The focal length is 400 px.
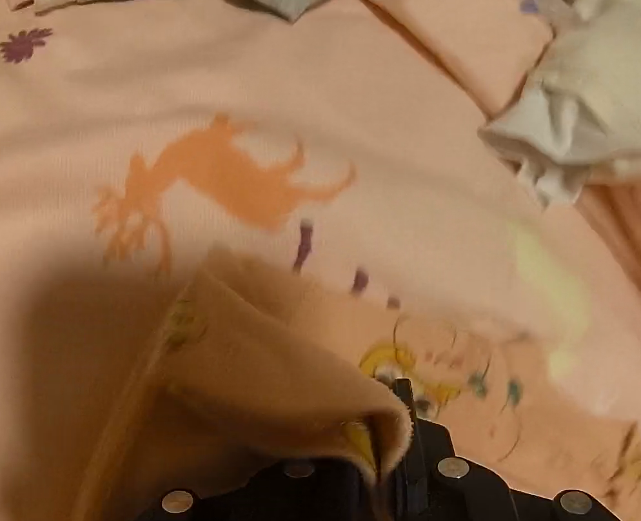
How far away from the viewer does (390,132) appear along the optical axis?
17.4 centimetres

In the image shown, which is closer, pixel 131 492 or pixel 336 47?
pixel 131 492

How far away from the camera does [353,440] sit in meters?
0.082

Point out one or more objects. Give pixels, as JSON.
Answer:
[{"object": "peach garment", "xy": [267, 364]}]

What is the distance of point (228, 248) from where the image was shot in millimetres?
114

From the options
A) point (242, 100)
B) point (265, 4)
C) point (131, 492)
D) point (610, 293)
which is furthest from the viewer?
point (610, 293)

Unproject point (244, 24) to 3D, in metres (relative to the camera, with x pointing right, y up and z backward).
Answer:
(-0.041, 0.116, -0.169)

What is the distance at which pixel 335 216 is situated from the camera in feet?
0.434

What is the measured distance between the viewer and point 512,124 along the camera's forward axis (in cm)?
20.7

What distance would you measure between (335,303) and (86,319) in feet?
0.238

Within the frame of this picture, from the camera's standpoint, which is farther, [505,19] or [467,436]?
[505,19]

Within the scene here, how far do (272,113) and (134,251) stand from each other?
76 mm

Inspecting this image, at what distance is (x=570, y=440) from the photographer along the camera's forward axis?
14.0 cm

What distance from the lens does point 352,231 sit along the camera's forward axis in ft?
0.442

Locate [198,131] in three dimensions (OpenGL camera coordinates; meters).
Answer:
(-0.040, 0.041, -0.118)

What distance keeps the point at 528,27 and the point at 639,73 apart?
8.7 cm

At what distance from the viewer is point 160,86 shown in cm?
12.9

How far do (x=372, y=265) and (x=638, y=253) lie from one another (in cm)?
24.4
